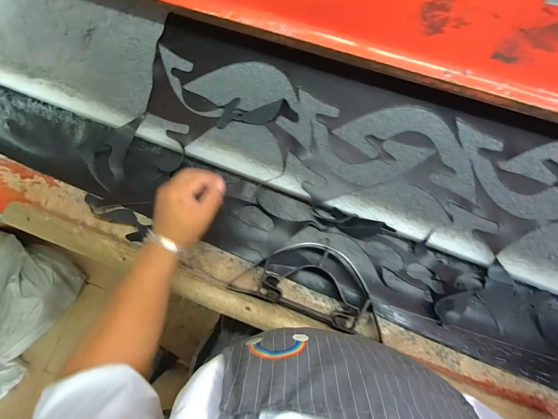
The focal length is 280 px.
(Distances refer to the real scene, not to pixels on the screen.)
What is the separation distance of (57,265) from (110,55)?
1.254 m

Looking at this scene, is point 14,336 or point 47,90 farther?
point 14,336

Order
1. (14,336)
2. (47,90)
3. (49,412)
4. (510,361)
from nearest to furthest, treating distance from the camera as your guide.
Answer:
(49,412) < (510,361) < (47,90) < (14,336)

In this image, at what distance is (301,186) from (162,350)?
1.240 m

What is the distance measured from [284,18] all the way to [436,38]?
0.788 feet

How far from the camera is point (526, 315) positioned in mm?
468

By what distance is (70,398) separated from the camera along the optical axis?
26.8 centimetres

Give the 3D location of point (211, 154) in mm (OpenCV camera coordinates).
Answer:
(-126, -102, 519)

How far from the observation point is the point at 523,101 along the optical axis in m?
0.425

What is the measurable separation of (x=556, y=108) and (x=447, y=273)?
0.290 meters

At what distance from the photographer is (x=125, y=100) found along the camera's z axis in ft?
1.772

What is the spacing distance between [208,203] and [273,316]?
0.207m

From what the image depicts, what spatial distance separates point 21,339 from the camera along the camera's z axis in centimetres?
125.7

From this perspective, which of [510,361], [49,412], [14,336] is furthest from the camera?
[14,336]

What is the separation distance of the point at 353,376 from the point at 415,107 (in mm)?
462

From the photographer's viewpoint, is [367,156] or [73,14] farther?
[73,14]

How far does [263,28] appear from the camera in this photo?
1.545ft

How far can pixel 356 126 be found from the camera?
504mm

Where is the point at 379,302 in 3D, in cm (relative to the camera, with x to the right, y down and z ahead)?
(17.0, 15.8, 47.4)

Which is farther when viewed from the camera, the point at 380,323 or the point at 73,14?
the point at 73,14

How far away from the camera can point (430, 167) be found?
1.594 feet

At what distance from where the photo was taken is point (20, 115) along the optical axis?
0.594 metres

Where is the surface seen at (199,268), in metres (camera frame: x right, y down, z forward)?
(-0.141, 0.106, 0.498)
